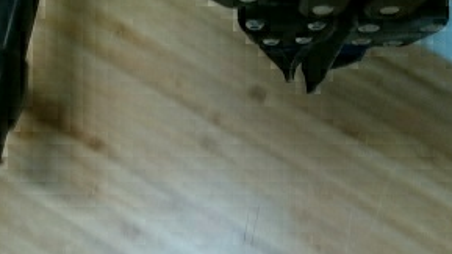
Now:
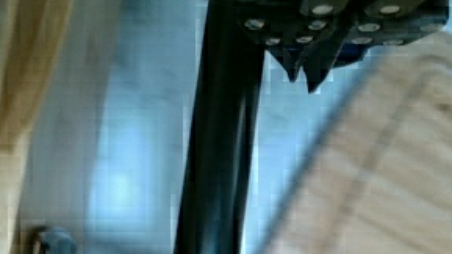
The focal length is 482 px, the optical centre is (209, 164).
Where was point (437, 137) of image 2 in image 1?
out of view
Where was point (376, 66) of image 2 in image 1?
out of view
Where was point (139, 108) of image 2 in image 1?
out of view
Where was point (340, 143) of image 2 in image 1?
out of view
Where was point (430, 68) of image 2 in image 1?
out of view
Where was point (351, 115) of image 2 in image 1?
out of view
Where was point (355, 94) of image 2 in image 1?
out of view
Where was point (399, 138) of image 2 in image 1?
out of view
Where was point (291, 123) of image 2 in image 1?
out of view
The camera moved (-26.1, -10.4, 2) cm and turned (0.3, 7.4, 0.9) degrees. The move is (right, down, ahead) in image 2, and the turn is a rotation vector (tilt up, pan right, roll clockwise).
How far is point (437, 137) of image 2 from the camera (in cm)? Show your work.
In image 1: out of view, so can't triangulate
Depth ~ 23.9 cm
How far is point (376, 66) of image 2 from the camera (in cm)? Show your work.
In image 1: out of view, so can't triangulate
Depth ~ 24.3 cm
